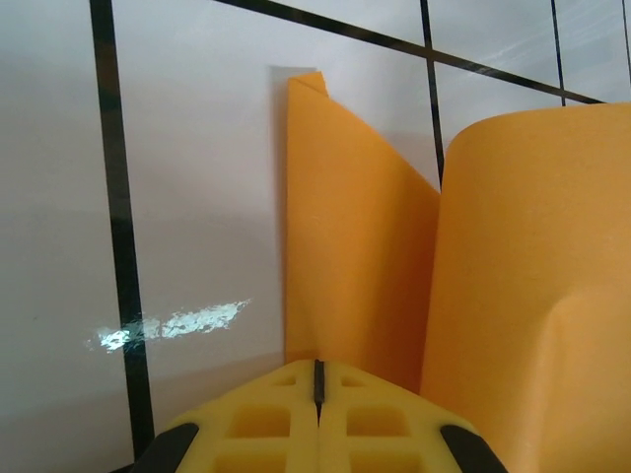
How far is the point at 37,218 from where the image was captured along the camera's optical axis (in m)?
0.068

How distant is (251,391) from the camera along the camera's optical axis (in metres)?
0.075

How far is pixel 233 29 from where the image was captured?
0.300 feet

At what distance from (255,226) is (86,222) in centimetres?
3.5

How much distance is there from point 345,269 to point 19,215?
0.069 m

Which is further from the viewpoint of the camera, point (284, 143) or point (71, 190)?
point (284, 143)

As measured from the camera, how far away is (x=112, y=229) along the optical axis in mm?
75

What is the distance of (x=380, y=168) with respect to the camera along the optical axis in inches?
4.24

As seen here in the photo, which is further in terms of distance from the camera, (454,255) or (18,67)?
(454,255)

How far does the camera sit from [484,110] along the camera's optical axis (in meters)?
0.149

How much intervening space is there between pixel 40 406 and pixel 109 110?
0.055m

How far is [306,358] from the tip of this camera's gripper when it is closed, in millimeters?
6

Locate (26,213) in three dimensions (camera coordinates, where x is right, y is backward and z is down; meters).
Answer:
(-0.050, -0.067, -0.004)

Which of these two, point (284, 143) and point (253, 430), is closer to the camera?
point (253, 430)

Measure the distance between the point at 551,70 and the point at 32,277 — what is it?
0.714 feet

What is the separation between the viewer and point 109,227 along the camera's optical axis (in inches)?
2.93

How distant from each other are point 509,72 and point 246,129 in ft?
0.418

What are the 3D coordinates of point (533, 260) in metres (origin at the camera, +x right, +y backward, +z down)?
(0.044, -0.077, 0.004)

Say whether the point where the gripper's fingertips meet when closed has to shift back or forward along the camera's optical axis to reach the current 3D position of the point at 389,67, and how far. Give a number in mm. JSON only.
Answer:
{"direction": "forward", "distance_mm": 27}

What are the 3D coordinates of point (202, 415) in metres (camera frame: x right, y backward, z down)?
(-0.019, -0.067, 0.031)

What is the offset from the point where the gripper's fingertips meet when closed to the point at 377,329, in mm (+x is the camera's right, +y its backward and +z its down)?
(16, -11, -10)

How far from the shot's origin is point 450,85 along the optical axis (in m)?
0.137

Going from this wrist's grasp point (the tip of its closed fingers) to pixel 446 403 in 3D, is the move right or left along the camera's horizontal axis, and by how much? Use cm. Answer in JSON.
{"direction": "right", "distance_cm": 2.8}

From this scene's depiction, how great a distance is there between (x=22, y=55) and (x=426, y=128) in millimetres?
107

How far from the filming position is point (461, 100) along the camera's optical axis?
141 millimetres
